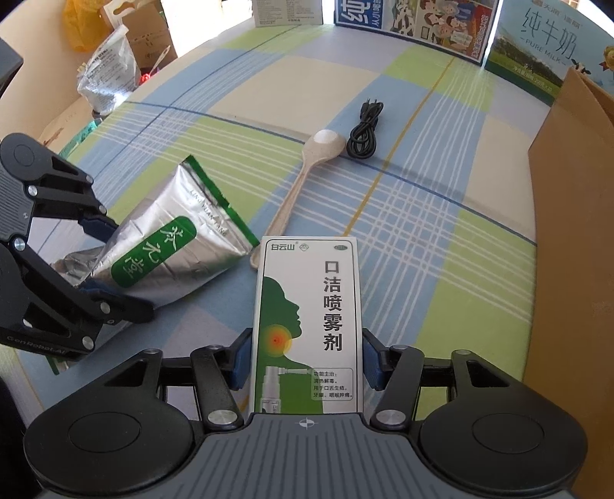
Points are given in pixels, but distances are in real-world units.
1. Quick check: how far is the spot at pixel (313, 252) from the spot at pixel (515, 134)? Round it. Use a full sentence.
As the crow flies, the spot at pixel (313, 252) to the spot at pixel (515, 134) is 32cm.
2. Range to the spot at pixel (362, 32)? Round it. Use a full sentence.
In camera coordinates, the spot at pixel (362, 32) has a depth of 38cm.
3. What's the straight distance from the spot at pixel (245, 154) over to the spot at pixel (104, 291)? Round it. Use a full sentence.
The distance of the spot at pixel (245, 154) from the spot at pixel (104, 291) is about 18cm.
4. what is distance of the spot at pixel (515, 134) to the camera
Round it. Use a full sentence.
Looking through the camera, the spot at pixel (515, 134) is about 26cm away.
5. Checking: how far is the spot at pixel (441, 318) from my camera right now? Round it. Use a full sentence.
From the lens, the spot at pixel (441, 318) is about 18cm away.
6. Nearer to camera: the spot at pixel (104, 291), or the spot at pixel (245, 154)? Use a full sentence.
Of the spot at pixel (104, 291) and the spot at pixel (245, 154), the shallower in depth is the spot at pixel (104, 291).
